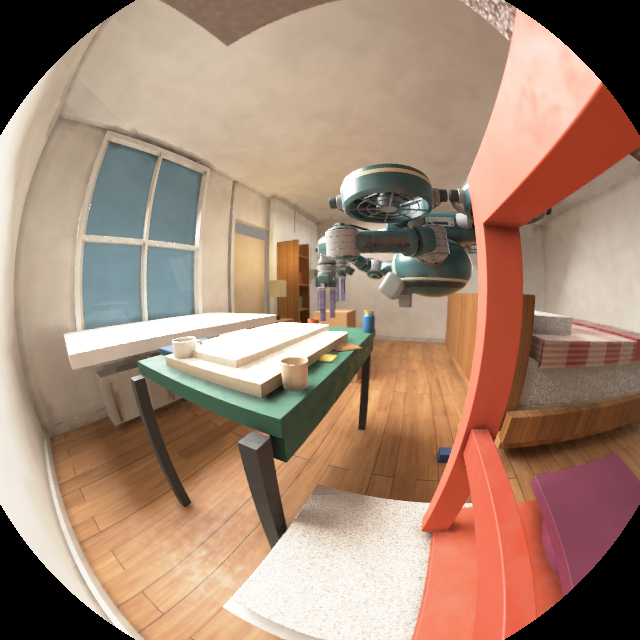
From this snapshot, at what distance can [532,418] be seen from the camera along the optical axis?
745 millimetres

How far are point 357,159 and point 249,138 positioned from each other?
132.1 cm

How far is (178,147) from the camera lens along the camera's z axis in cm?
156.4

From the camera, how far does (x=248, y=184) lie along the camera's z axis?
2.818m

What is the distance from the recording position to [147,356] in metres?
1.713

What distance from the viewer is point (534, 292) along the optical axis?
317.5 centimetres

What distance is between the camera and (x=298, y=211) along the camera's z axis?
157.76 inches

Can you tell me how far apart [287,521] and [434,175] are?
12.464ft

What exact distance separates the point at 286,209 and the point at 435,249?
3.755 metres

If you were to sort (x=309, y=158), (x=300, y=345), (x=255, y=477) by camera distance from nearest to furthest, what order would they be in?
(x=255, y=477), (x=300, y=345), (x=309, y=158)

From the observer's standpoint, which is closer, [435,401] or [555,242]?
[435,401]

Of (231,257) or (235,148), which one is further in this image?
(231,257)

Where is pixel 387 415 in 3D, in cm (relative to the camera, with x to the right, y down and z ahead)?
(56.0, 79.3, 167.4)

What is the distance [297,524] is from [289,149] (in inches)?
116.61

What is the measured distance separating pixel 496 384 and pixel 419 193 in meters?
0.394

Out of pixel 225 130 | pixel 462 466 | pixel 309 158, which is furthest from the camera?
pixel 309 158

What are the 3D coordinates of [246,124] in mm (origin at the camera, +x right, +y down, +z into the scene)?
(-711, -1891, 1481)

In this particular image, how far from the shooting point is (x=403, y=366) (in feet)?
9.438

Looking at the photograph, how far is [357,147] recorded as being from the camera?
197.8 cm

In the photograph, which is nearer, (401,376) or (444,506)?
(444,506)

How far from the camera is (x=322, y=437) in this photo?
4.661 feet

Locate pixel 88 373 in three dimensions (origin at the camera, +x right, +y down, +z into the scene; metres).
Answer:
(-1.956, 0.452, 1.105)

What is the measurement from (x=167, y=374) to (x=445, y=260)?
35.61 inches
